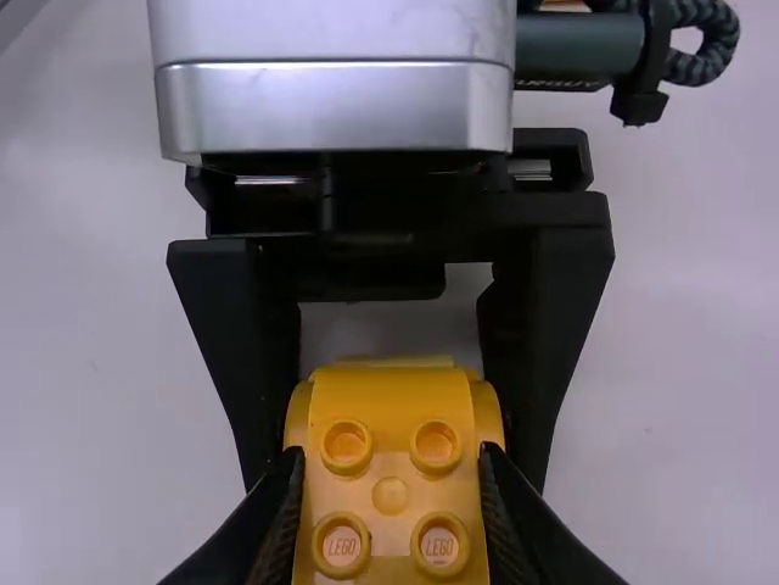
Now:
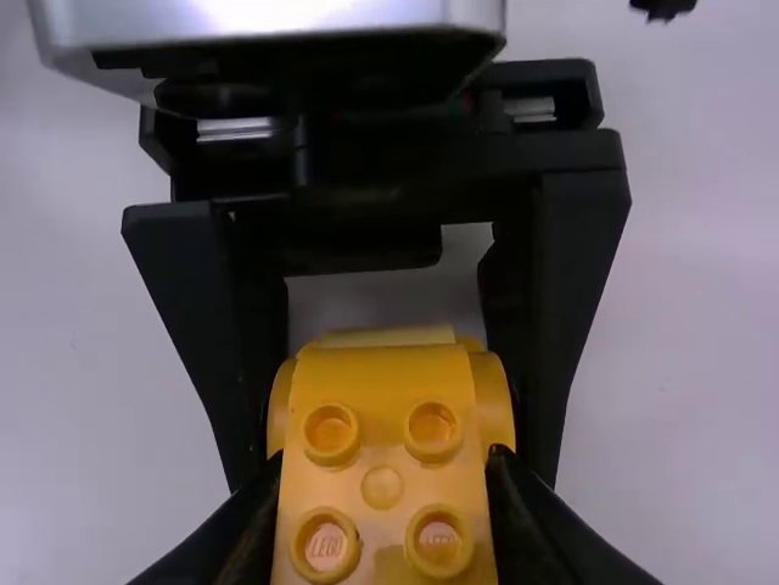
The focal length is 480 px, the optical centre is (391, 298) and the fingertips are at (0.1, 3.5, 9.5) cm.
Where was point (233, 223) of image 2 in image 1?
[261, 255]
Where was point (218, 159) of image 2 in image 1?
[249, 198]
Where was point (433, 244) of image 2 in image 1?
[439, 281]
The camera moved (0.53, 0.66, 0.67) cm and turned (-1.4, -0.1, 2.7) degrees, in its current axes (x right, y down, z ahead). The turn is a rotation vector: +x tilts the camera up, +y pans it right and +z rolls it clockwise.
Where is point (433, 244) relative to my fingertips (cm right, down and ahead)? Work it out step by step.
Same point in image 1: (439, 281)
Lens distortion: small
With the camera's turn undone = (439, 281) rotated by (1.4, 0.1, -2.7) degrees = (439, 267)
Disparity in y = 267 - 244 = 23 px
Pixels from centre = 267 - 298 = -31 px
Depth = (focal length · move down - pixels from centre · move ahead) / disparity = (480 · 0.66 - (-31) · 0.67) / 23 = (316.8 - (-20.77)) / 23 = 337.57 / 23 = 14.7 cm
Right of the camera = (x - centre x) · depth / focal length = (433 - 391) · 14.7 / 480 = 1.3 cm
Down from the camera = (y - centre y) · depth / focal length = (244 - 298) · 14.7 / 480 = -1.7 cm
From the fingertips = (right, down, depth) - fingertips = (1.3, -1.7, 14.7) - (0.1, 3.5, 9.5) = (1.2, -5.2, 5.2) cm
Is that point where the fingertips would close? no
